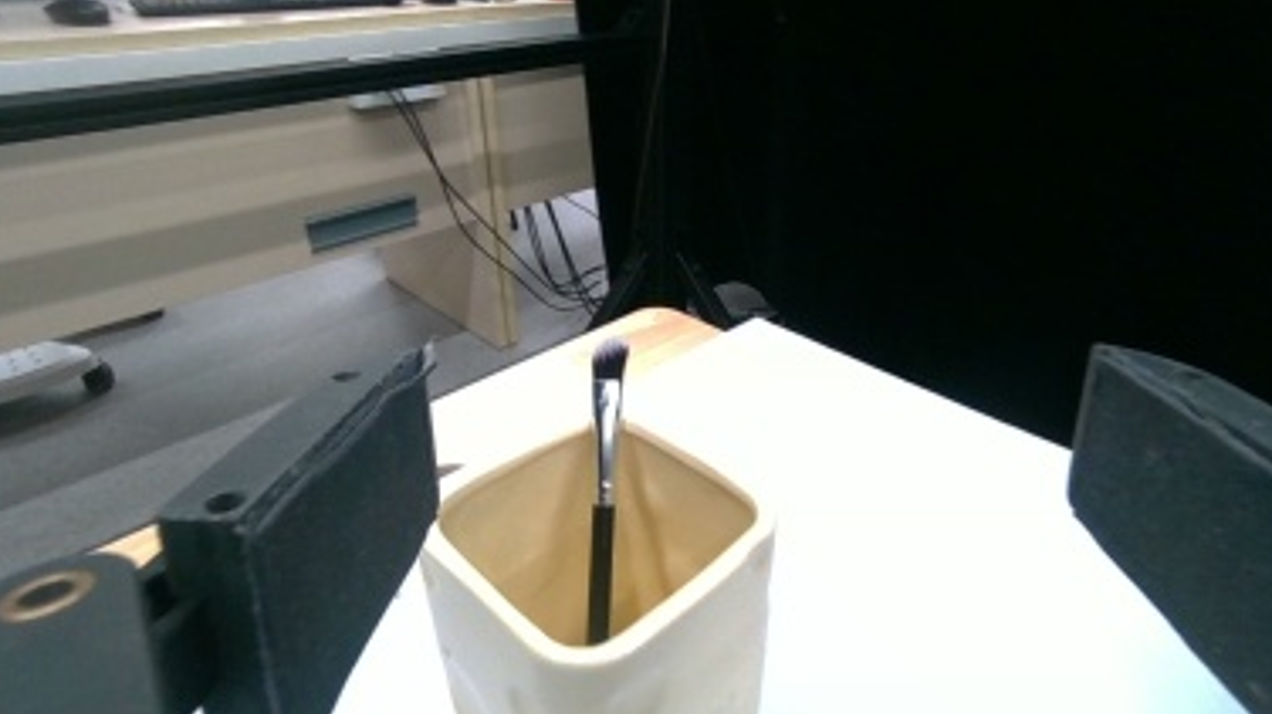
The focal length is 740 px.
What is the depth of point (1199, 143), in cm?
83.7
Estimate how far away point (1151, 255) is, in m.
0.920
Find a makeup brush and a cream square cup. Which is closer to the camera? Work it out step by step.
Makeup brush: at (610, 357), depth ≈ 23.9 cm
Cream square cup: at (661, 685), depth ≈ 18.0 cm
Depths: 18.0 < 23.9
Closer: cream square cup
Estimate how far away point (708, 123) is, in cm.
140.0
